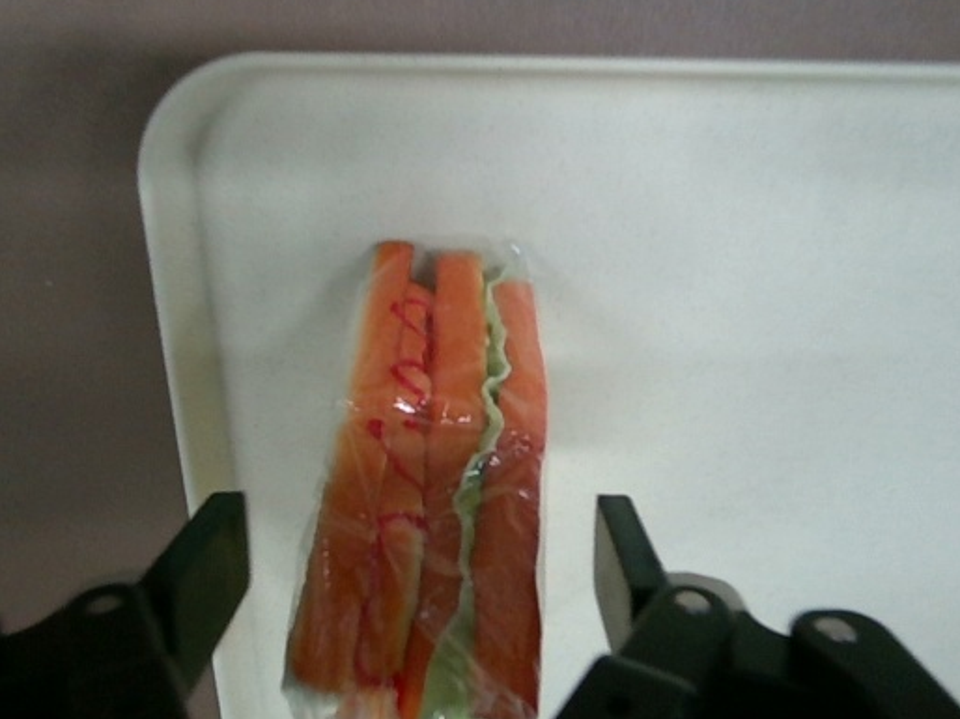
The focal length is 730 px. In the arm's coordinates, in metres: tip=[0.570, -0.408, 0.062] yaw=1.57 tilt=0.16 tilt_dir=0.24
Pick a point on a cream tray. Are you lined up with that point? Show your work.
Cream tray: pixel (774, 296)
Where the gripper would land: (425, 516)
Offset right in the image ≈ 0.103 m
Offset up in the image ≈ 0.030 m
Image right, in the arm's axes = (cos(yaw), sin(yaw)) = (cos(1.57), sin(1.57)) = (0.001, 1.000)
Image up, in the arm's axes = (-sin(yaw), cos(yaw)) = (-1.000, 0.001)
Move = offset right · image right + offset up · image up = 0.103 · (0.001, 1.000) + 0.030 · (-1.000, 0.001) = (-0.030, 0.103) m
New position = tip + move = (0.570, -0.408) + (-0.030, 0.103) = (0.540, -0.305) m
Distance to move = √((-0.030)² + 0.103²) = 0.107 m
Lined up (within 0.02 m)? 0.107 ≥ 0.02, so no
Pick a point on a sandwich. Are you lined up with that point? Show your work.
Sandwich: pixel (426, 479)
Where the gripper would land: (425, 516)
Offset right in the image ≈ 0.001 m
Offset up in the image ≈ 0.018 m
Image right, in the arm's axes = (cos(yaw), sin(yaw)) = (cos(1.57), sin(1.57)) = (0.001, 1.000)
Image up, in the arm's axes = (-sin(yaw), cos(yaw)) = (-1.000, 0.001)
Move = offset right · image right + offset up · image up = 0.001 · (0.001, 1.000) + 0.018 · (-1.000, 0.001) = (-0.018, 0.001) m
New position = tip + move = (0.570, -0.408) + (-0.018, 0.001) = (0.552, -0.407) m
Distance to move = √((-0.018)² + 0.001²) = 0.018 m
Lined up (within 0.02 m)? 0.018 < 0.02, so yes
